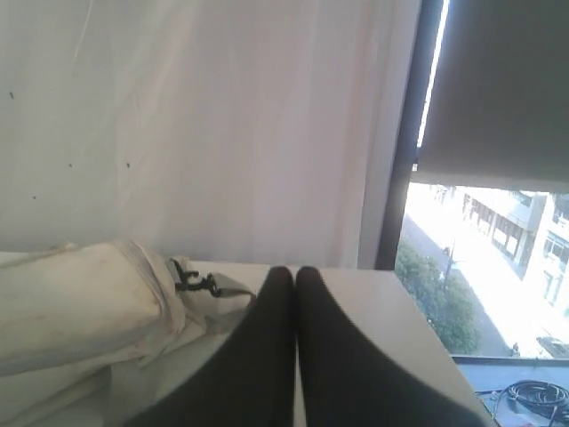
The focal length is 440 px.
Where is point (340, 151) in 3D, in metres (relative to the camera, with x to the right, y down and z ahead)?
(0.106, -0.077, 0.808)

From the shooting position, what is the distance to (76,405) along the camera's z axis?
1.456 feet

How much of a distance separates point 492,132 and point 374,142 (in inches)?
11.73

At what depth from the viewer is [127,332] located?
1.502 ft

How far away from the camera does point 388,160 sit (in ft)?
2.724

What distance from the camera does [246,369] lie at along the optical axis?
7.2 centimetres

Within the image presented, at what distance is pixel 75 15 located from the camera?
691 mm

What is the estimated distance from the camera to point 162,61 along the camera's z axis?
0.724m

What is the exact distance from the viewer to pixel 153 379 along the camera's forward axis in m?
0.490

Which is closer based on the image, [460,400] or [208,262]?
[460,400]

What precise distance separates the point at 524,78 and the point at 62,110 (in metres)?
0.869

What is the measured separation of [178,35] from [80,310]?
0.457 m

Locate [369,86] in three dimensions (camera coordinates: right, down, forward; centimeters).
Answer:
(15.1, -18.9, 77.7)

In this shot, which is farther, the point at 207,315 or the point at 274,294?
the point at 207,315

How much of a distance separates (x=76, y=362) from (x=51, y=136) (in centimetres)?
45.5

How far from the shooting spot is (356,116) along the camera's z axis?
79.1 centimetres

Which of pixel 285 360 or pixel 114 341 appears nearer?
pixel 285 360
